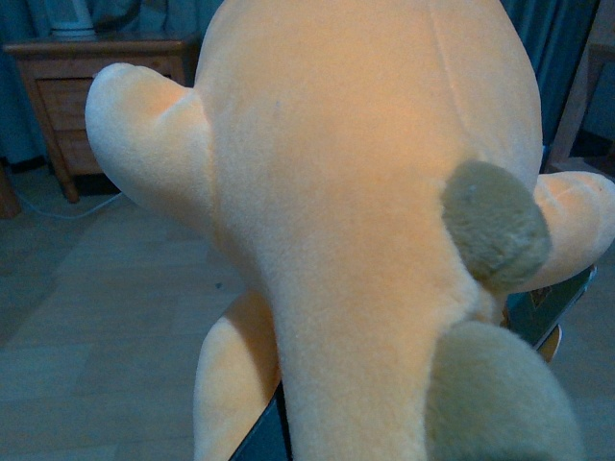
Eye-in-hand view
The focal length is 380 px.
The estimated depth of pixel 314,254 from the camera is 0.066 meters.
In this image, the depth of pixel 120,150 is roughly 0.101 meters.
In the real scene, pixel 397,187 and pixel 314,254 are separated by 0.018 meters, point to point.
